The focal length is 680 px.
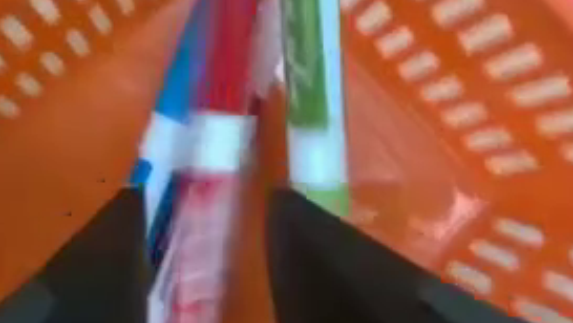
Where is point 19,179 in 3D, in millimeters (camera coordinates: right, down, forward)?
(-62, 5, 152)

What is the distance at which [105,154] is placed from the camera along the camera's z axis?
15.6 cm

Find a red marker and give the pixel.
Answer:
[200,263]

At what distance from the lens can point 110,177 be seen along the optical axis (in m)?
0.16

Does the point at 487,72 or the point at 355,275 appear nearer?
the point at 355,275

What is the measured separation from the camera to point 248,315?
16.3 centimetres

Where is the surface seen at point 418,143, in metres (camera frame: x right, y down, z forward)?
(0.029, -0.005, 0.168)

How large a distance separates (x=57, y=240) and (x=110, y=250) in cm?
8.1

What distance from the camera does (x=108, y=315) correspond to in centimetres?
6.6

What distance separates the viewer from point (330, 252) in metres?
0.09

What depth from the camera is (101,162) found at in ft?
0.51

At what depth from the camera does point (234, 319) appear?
162 millimetres

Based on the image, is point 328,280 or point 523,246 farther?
point 523,246

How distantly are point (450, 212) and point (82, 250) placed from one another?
109 millimetres

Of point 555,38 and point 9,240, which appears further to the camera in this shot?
point 9,240

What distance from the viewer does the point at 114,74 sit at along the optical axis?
156mm

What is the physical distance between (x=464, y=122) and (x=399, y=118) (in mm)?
14

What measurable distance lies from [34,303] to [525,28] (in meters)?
0.10
